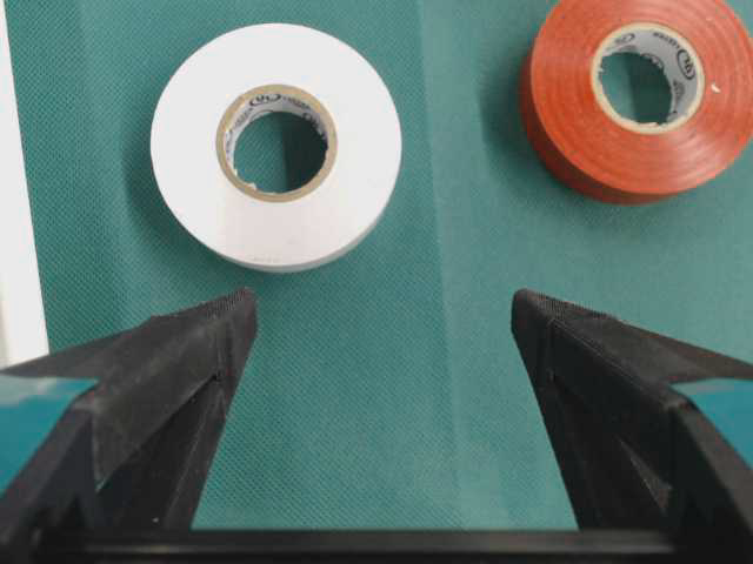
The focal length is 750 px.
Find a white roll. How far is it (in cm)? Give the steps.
Pixel: (257, 71)
Opposite edges: (189, 58), (366, 234)
Size in the image = √((366 - 189)² + (234 - 58)²) = 250 px
Physical size ≈ 7.6 cm
Depth = focal length × physical size / size in the image = 750 × 7.6 / 250 = 22.8 cm
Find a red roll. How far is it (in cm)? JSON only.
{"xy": [615, 159], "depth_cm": 23.0}
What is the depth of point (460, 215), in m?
0.246
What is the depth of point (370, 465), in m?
0.235
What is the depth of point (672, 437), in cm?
9.2
